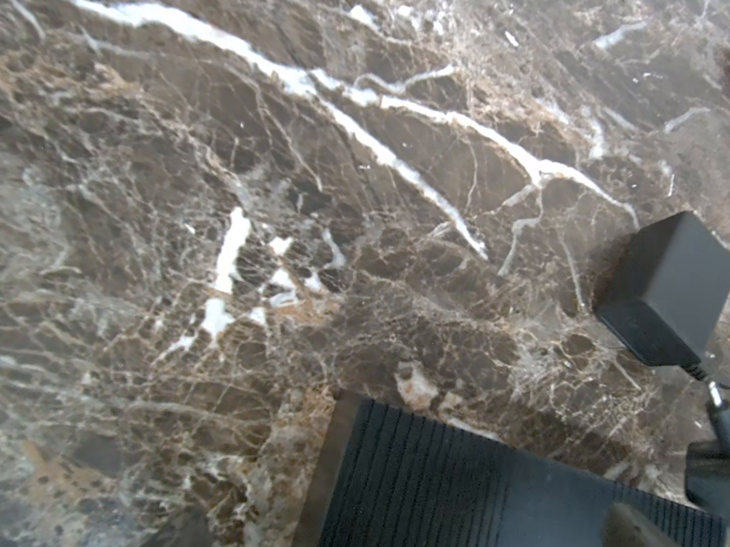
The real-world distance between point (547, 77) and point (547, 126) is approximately 2.3 centimeters.
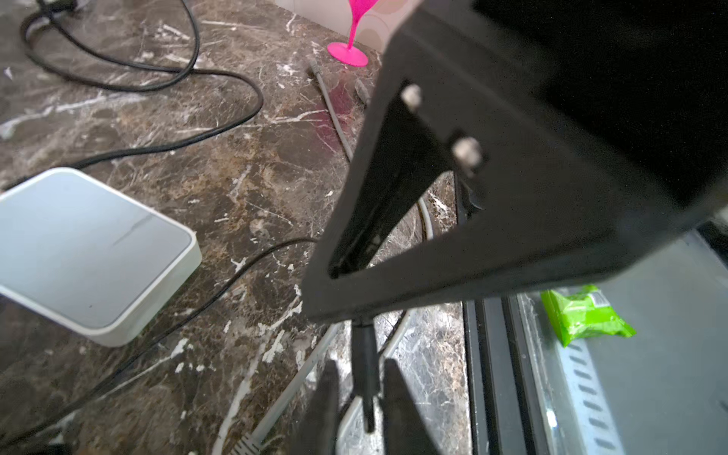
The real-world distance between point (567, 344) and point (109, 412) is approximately 31.7 centimeters.
